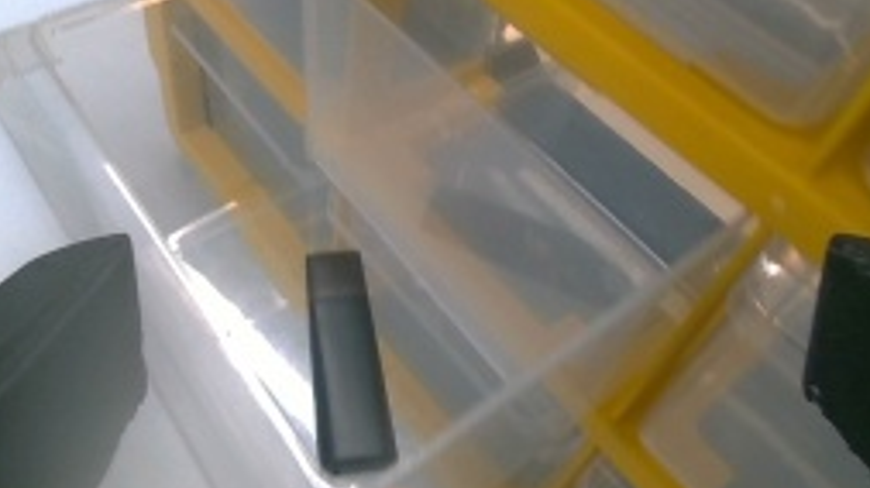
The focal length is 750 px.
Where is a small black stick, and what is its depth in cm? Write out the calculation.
Position in the image: (349, 359)
Endpoints: (310, 366), (379, 360)
Size in pixels = √((379 − 310)² + (366 − 360)²) = 69 px
Physical size ≈ 1.7 cm
Distance from the camera = focal length × physical size / size in pixels = 750 × 1.7 / 69 = 18.5 cm
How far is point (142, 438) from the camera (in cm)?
29.7
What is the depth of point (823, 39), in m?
0.125
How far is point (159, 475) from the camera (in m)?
0.289
